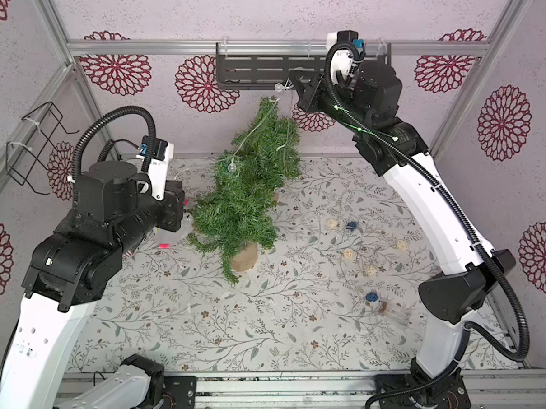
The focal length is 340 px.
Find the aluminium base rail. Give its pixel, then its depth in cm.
(335, 395), 76.3 cm
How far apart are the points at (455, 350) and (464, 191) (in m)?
0.675
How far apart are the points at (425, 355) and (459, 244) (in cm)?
29.6
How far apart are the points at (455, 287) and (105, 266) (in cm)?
46.6
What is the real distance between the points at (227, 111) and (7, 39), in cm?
60.2
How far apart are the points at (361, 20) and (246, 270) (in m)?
0.758
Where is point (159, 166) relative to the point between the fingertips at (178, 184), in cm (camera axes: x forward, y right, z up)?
-10.7, -0.3, 2.7
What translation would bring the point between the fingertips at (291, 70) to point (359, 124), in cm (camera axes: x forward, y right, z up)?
-10.2, 10.6, -12.8
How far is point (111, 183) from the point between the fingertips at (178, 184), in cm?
22.2
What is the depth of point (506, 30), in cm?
89.2
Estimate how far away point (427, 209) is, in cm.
49.9
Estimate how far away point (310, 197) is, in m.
1.125
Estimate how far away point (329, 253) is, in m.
0.990
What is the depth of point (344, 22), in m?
0.916
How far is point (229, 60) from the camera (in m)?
0.954
